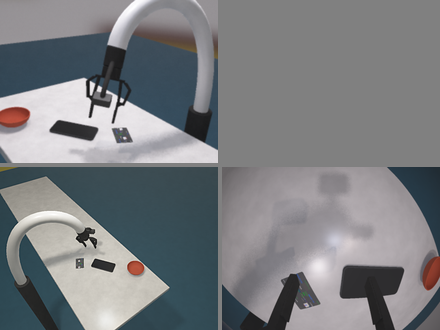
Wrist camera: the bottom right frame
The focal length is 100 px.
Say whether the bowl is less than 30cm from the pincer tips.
No.

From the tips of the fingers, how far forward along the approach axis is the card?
For the fingertips to be even with the card, the arm must advance 5.7cm.

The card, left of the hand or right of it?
Measured against the claw, the card lies left.

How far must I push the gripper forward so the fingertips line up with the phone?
Moving straight along its axis, the tool tip reaches the level of the phone after 7.3cm.

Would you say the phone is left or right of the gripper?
For alignment with the phone, the direction of travel is right.

